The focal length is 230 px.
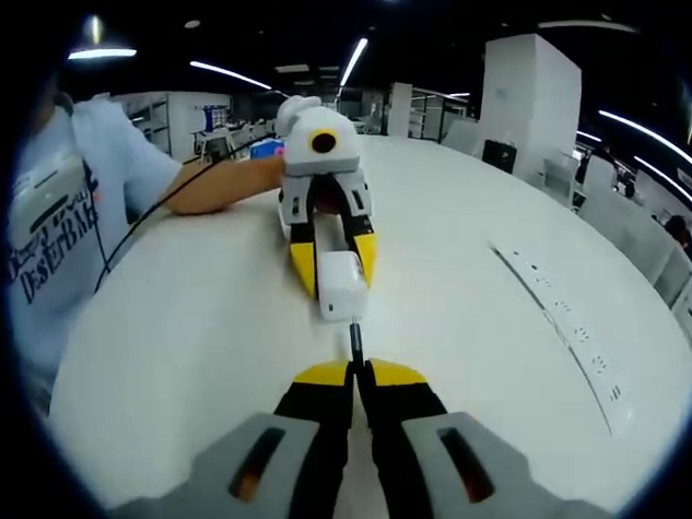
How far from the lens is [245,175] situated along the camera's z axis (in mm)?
331

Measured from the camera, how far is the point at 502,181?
675 millimetres

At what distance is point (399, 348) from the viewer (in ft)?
0.522

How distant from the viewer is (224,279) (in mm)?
218

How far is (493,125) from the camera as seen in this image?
6.980 ft

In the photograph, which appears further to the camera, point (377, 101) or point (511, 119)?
point (377, 101)

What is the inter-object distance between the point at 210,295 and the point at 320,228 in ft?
0.549

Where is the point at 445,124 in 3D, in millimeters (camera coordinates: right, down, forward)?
(2420, -3394, 4623)

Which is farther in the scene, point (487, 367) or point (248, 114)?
point (248, 114)

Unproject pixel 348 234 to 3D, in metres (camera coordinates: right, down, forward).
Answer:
(0.002, -0.024, 0.219)

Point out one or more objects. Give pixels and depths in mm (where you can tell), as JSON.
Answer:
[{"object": "Type-C plug", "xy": [355, 340], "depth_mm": 134}, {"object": "long white strip", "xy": [560, 326]}, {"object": "adapter", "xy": [340, 285], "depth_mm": 173}]

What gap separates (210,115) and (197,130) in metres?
0.638

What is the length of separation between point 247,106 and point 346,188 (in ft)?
22.191

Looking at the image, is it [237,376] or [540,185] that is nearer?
[237,376]

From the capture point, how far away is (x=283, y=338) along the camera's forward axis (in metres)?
0.165

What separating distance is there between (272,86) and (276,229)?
6.788 m

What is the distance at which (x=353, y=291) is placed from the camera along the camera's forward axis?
17.3 centimetres

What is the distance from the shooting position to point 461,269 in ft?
0.782
